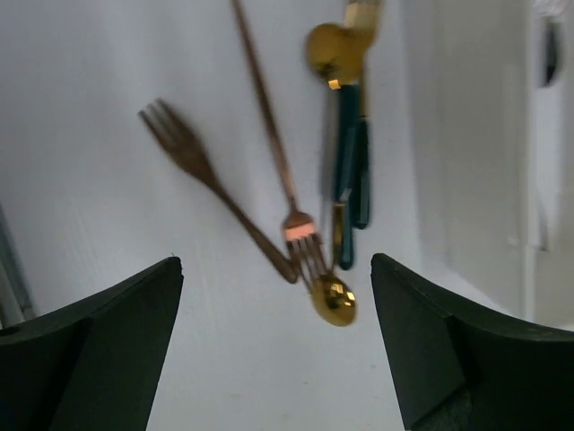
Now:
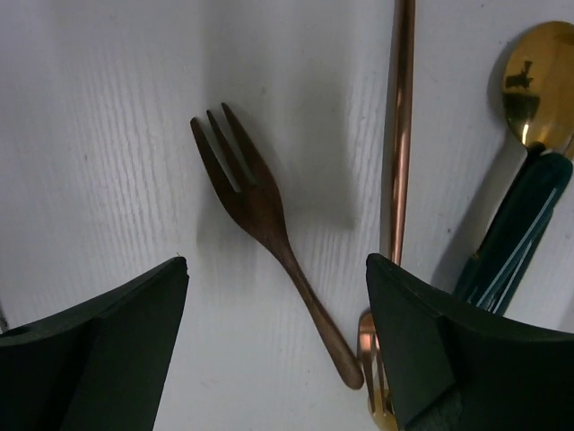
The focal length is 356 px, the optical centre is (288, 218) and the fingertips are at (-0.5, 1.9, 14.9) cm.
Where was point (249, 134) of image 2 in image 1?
[177, 114]
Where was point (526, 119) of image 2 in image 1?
[330, 78]
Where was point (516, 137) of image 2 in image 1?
[331, 89]
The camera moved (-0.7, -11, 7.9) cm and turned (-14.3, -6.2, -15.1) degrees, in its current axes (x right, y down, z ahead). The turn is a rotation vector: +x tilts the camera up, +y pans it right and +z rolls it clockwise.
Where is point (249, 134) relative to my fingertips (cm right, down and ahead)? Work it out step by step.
Match in image 1: (177, 114)
Lens distortion: small
Without the rotation = (177, 114) rotated by (14.3, 6.2, 15.1) degrees = (253, -11)
Disparity in y = -11 − 134 = -145 px
Pixels from centre = -11 − 218 = -229 px
Depth = (focal length × move down − pixels from centre × move ahead) / disparity = (356 × (-11) − (-229) × 7.9) / (-145) = (-3916 − (-1809.1)) / (-145) = -2106.9 / (-145) = 14.5 cm
Right of the camera = (x − centre x) × depth / focal length = (249 − 288) × 14.5 / 356 = -1.6 cm
Down from the camera = (y − centre y) × depth / focal length = (134 − 218) × 14.5 / 356 = -3.4 cm
Offset = (right, down, depth) − fingertips = (-1.6, -3.4, 14.5) − (-0.5, 1.9, 14.9) = (-1.1, -5.3, -0.4) cm
Would the fingertips close on that exact spot? no
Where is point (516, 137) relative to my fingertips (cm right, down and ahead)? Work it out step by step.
Match in image 1: (331, 89)
Lens distortion: small
Without the rotation = (331, 89) rotated by (14.3, 6.2, 15.1) degrees = (430, -3)
Disparity in y = -3 − 137 = -140 px
Pixels from centre = -3 − 218 = -221 px
Depth = (focal length × move down − pixels from centre × move ahead) / disparity = (356 × (-11) − (-221) × 7.9) / (-140) = (-3916 − (-1745.9)) / (-140) = -2170.1 / (-140) = 15.5 cm
Right of the camera ≈ 10.1 cm
Down from the camera ≈ -3.5 cm
Offset = (right, down, depth) − fingertips = (10.1, -3.5, 15.5) − (-0.5, 1.9, 14.9) = (10.6, -5.4, 0.6) cm
Would the fingertips close on that exact spot? no
